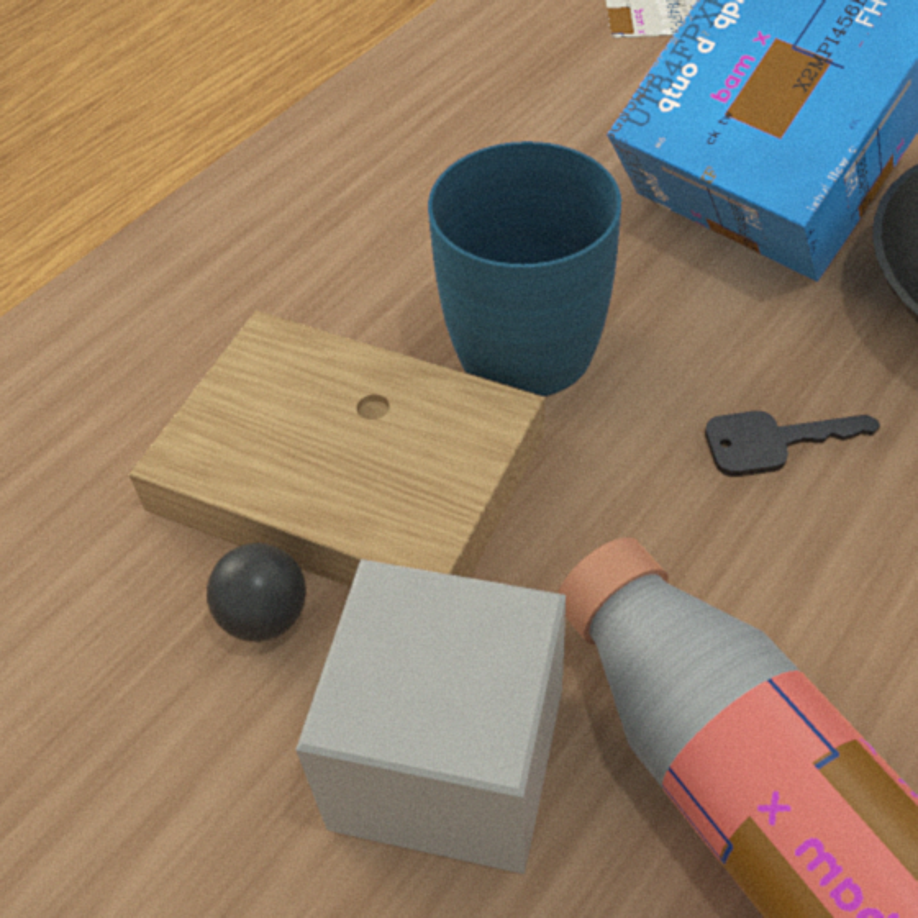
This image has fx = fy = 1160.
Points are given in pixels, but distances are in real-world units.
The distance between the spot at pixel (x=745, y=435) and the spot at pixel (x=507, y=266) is 103mm.
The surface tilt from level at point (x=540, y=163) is 90°.
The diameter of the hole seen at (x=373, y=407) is 11mm.
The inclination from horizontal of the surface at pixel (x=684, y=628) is 20°.
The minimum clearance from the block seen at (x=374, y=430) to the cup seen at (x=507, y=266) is 7mm.
